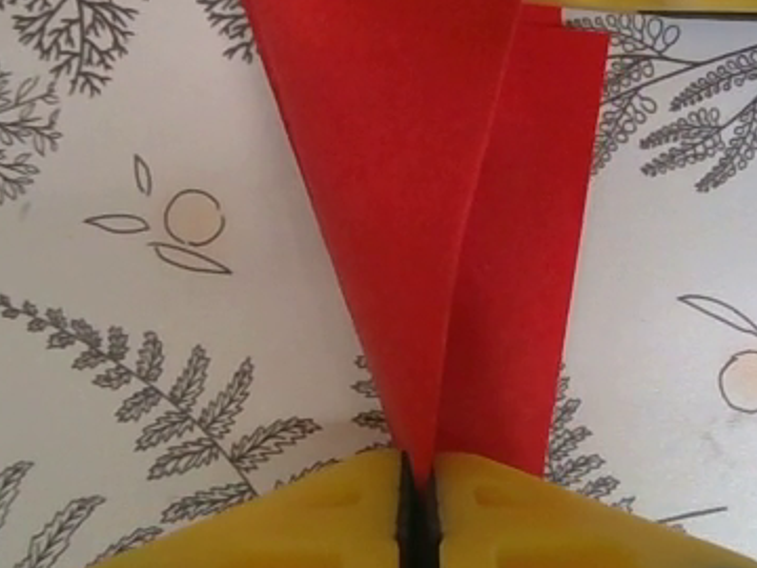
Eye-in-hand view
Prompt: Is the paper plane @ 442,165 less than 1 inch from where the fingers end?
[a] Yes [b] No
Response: b

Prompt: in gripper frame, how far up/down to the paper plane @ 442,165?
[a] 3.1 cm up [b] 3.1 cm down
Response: a

